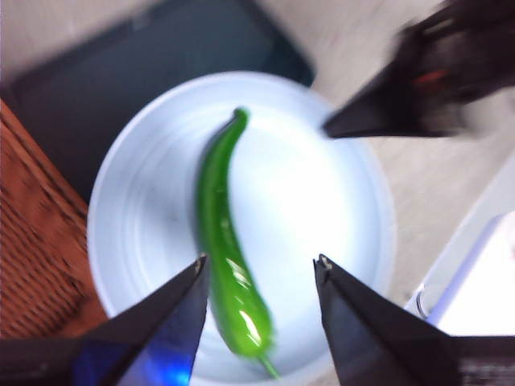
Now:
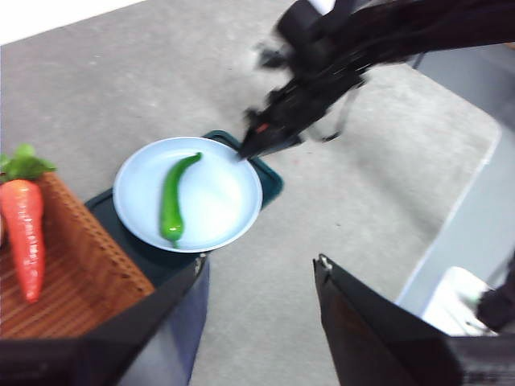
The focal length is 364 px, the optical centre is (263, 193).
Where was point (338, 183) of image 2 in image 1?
hidden
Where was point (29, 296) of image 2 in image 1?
out of view
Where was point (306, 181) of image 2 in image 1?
[345, 75]
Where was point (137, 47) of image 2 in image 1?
out of view
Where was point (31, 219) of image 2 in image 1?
out of view
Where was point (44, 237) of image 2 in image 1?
out of view
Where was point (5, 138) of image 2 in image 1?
out of view
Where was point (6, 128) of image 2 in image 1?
out of view
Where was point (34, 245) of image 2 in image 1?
out of view
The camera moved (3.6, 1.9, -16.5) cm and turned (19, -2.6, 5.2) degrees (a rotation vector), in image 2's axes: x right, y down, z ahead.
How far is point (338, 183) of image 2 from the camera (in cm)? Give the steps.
Match in image 1: hidden, so can't triangulate
Estimated depth ~ 61.2 cm
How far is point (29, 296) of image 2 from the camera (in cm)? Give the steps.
Match in image 1: out of view, so can't triangulate
Estimated depth ~ 40.1 cm
